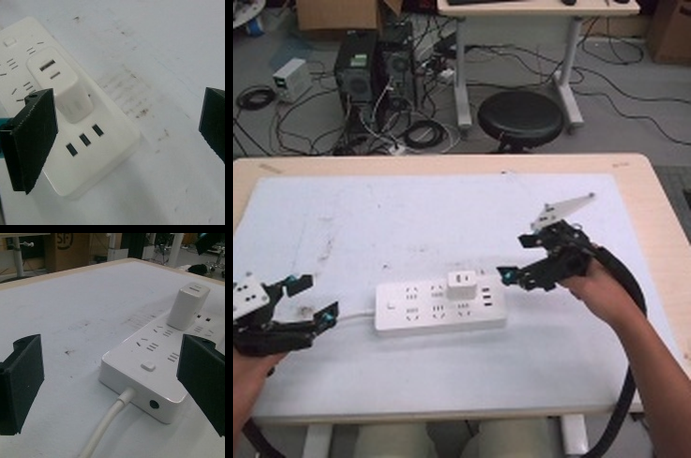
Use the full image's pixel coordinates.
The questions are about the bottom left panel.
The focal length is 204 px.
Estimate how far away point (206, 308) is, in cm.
40.8
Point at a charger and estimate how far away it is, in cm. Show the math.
Pixel: (188, 305)
Endpoints: (176, 328), (198, 283)
Size in the image = √((198 - 176)² + (328 - 283)²) = 50 px
Real size ≈ 6.3 cm
Depth = focal length × real size / size in the image = 204 × 6.3 / 50 = 25.7 cm
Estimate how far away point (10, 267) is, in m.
1.770
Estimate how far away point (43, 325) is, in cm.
31.4
